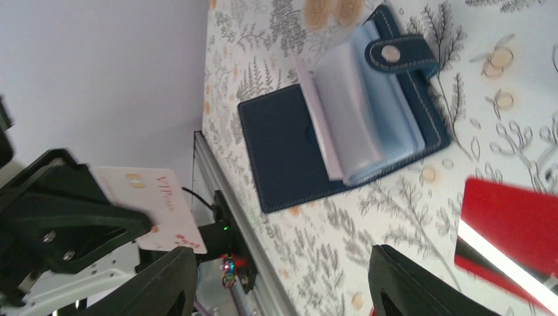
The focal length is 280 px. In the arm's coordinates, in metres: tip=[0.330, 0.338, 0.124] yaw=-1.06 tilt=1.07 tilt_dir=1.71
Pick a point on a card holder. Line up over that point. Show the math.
Card holder: pixel (283, 141)
Going straight down, the gripper lands at: (473, 209)
Gap right in the image ≈ -0.128 m
Gap up in the image ≈ 0.033 m
Image right, in the arm's axes = (cos(yaw), sin(yaw)) = (cos(-1.06), sin(-1.06)) = (0.489, -0.872)
Image up, in the arm's axes = (-sin(yaw), cos(yaw)) = (0.872, 0.489)
Move = gap right × image right + gap up × image up = -0.128 × (0.489, -0.872) + 0.033 × (0.872, 0.489) = (-0.034, 0.128) m
Goal = tip + move = (0.330, 0.338) + (-0.034, 0.128) = (0.296, 0.466) m
Distance to move = √((-0.034)² + 0.128²) = 0.132 m
Lined up already (within 0.02 m)? 0.132 ≥ 0.02, so no
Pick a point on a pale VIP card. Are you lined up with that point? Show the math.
Pale VIP card: pixel (144, 189)
Going straight down, the gripper lands at: (473, 209)
Gap right in the image ≈ -0.109 m
Gap up in the image ≈ 0.008 m
Image right, in the arm's axes = (cos(yaw), sin(yaw)) = (cos(-1.06), sin(-1.06)) = (0.489, -0.872)
Image up, in the arm's axes = (-sin(yaw), cos(yaw)) = (0.872, 0.489)
Move = gap right × image right + gap up × image up = -0.109 × (0.489, -0.872) + 0.008 × (0.872, 0.489) = (-0.046, 0.099) m
Goal = tip + move = (0.330, 0.338) + (-0.046, 0.099) = (0.284, 0.437) m
Distance to move = √((-0.046)² + 0.099²) = 0.109 m
Lined up (within 0.02 m)? 0.109 ≥ 0.02, so no
